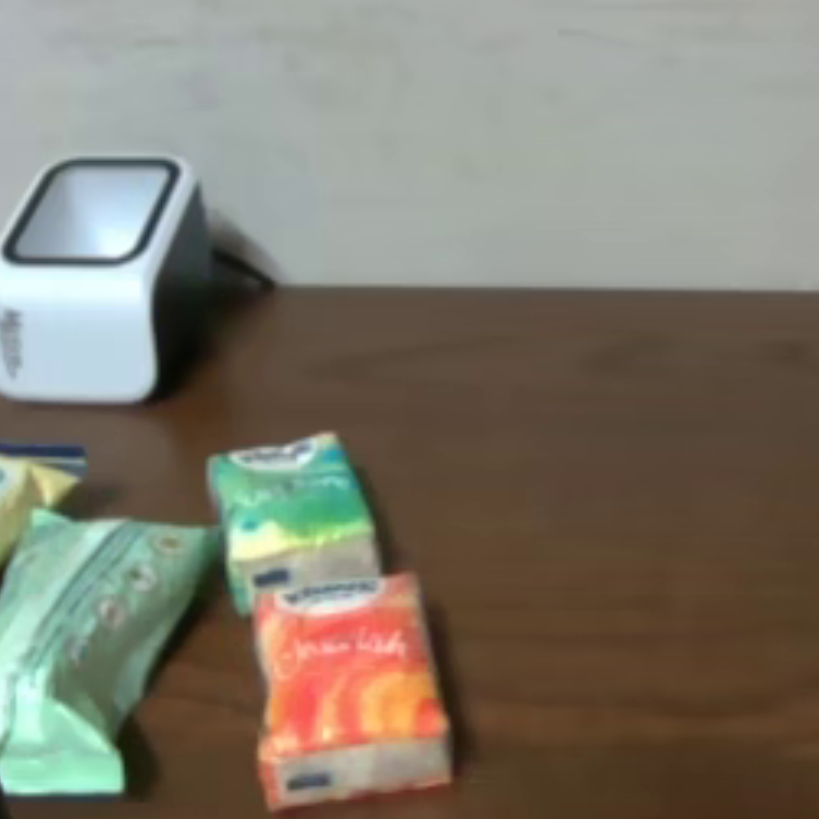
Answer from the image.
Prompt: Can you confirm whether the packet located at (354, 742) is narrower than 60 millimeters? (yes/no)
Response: yes

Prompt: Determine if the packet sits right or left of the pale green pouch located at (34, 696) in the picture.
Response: right

